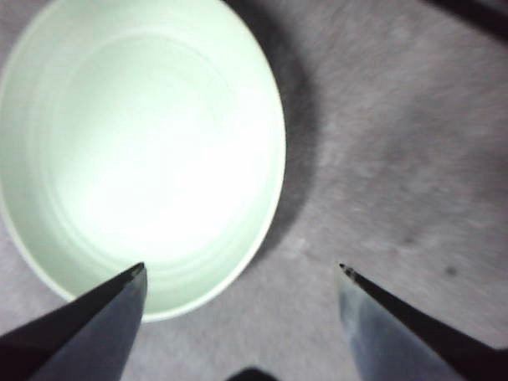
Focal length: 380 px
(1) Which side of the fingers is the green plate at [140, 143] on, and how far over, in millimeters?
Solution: 69 mm left
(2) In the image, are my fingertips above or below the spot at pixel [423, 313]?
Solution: above
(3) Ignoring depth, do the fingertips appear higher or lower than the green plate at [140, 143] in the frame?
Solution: lower
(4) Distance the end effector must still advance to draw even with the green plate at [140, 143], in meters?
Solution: 0.126 m
